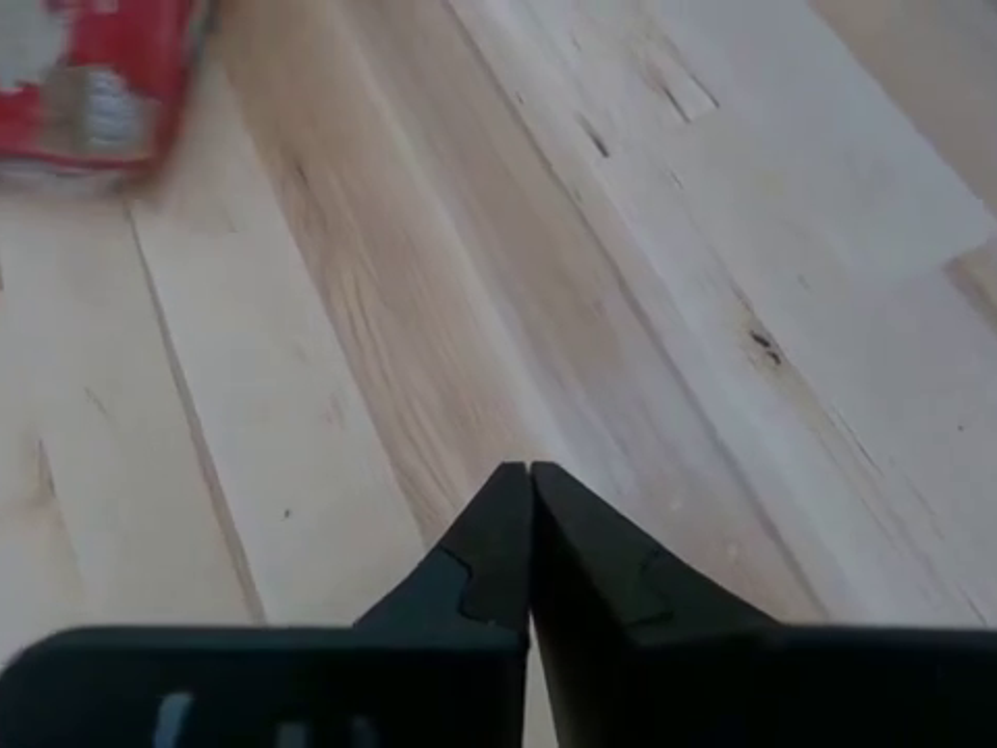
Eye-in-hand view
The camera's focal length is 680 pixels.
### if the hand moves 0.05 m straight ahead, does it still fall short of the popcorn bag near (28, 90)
yes

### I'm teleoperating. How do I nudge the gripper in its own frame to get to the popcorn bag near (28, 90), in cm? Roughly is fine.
left 15 cm, up 7 cm, forward 13 cm

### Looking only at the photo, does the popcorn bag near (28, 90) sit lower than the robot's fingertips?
no

